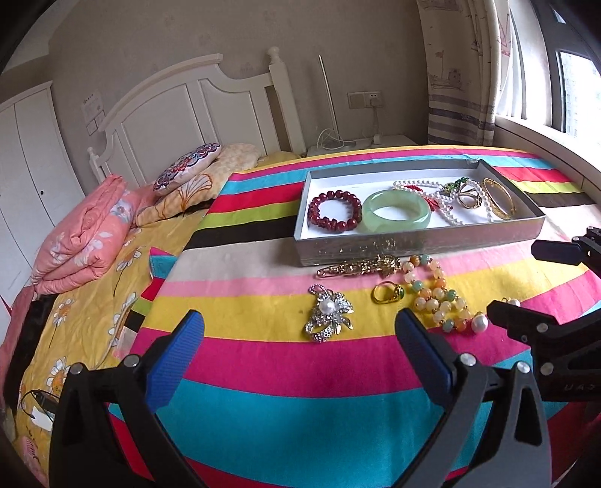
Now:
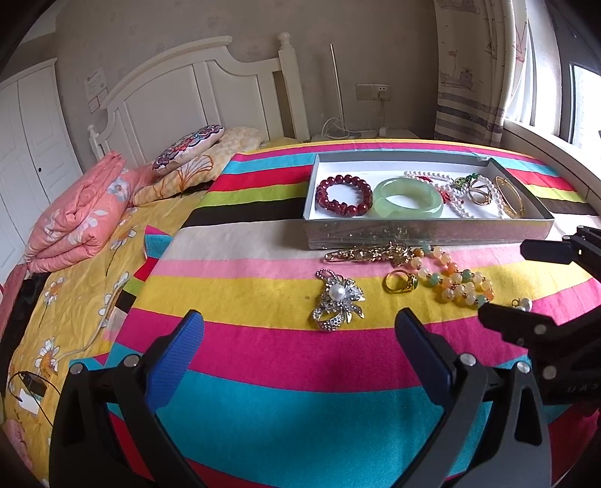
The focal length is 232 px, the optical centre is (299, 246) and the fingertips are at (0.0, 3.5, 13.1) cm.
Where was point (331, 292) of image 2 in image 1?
[321, 306]
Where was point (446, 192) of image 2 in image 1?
[434, 199]
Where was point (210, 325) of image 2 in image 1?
[214, 341]
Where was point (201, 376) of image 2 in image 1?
[208, 387]
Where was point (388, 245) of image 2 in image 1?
[376, 258]
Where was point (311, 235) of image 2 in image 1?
[303, 253]
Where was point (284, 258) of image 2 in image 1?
[280, 275]
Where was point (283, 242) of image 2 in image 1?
[279, 260]
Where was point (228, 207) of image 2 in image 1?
[228, 228]
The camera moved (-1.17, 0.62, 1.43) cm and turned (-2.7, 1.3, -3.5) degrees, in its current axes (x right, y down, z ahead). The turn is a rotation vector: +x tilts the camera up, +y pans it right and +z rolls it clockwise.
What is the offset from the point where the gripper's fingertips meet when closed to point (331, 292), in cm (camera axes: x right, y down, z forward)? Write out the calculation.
Match in image 1: (321, 306)
Lens distortion: small
With the camera's turn undone = (321, 306) rotated by (2.7, -1.3, 3.5) degrees = (312, 295)
Shift in x = 312 − 331 = -19 px
Pixels from centre = 312 − 299 = 13 px
Depth = (focal length × move right − pixels from centre × move ahead) ÷ shift = (232 × (-1.17) − 13 × 1.43) ÷ (-19) = (-271.44 − 18.59) ÷ (-19) = -290.03 ÷ (-19) = 15.3 cm
Right of the camera = (x − centre x) × depth ÷ focal length = (331 − 299) × 15.3 ÷ 232 = 2.1 cm
Down from the camera = (y − centre y) × depth ÷ focal length = (292 − 246) × 15.3 ÷ 232 = 3.0 cm
From the fingertips = (right, down, depth) − fingertips = (2.1, 3.0, 15.3) − (0.0, 3.5, 13.1) = (2.1, -0.5, 2.2) cm
Between the fingers? no
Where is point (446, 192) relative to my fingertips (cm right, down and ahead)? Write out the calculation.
Match in image 1: (434, 199)
Lens distortion: too large to triangulate
Estimated depth ≈ 23.1 cm
Right of the camera ≈ 17.4 cm
Down from the camera ≈ -6.5 cm
From the fingertips = (right, down, depth) − fingertips = (17.4, -6.5, 23.1) − (0.0, 3.5, 13.1) = (17.4, -10.0, 10.0) cm
Between the fingers? no
